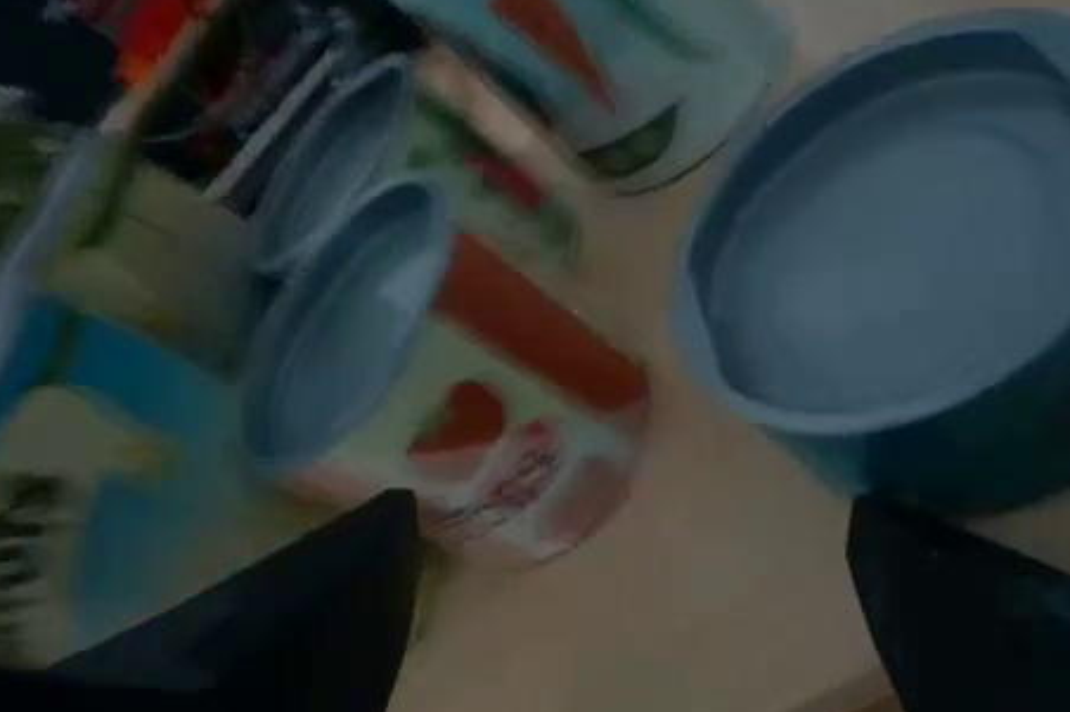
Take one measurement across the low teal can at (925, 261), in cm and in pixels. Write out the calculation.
Real span ≈ 6.9 cm
Edge pixels: (883, 42), (975, 513)
Span in pixels = √((975 - 883)² + (513 - 42)²) = 480 px
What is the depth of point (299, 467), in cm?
12.8
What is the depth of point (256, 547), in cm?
14.8
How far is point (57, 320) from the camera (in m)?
0.138
